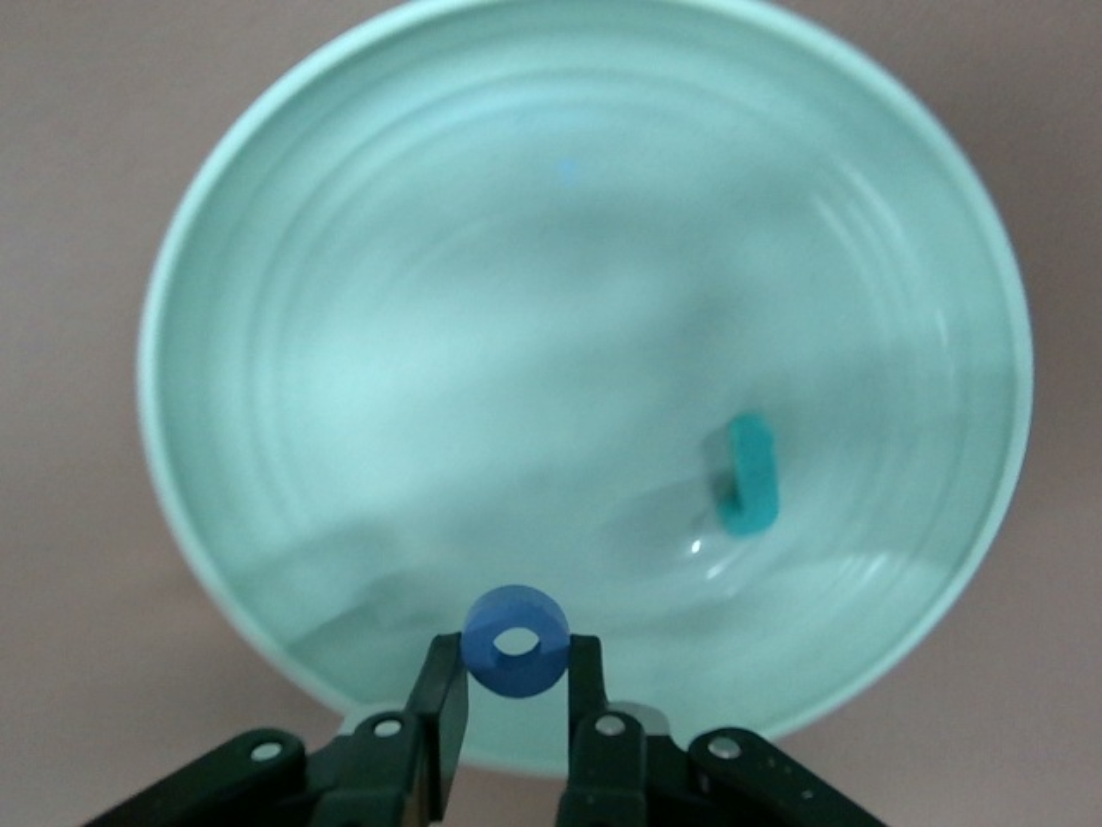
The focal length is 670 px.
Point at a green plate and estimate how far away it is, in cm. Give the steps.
Position in the image: (345, 259)
Endpoints: (138, 371), (1032, 371)
Size in pixels = 1032 - 138 = 894 px
Real size ≈ 18.9 cm
Depth = focal length * real size / size in pixels = 670 * 18.9 / 894 = 14.2 cm
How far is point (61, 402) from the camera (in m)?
0.175
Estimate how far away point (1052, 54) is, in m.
0.138
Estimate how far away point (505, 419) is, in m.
0.169
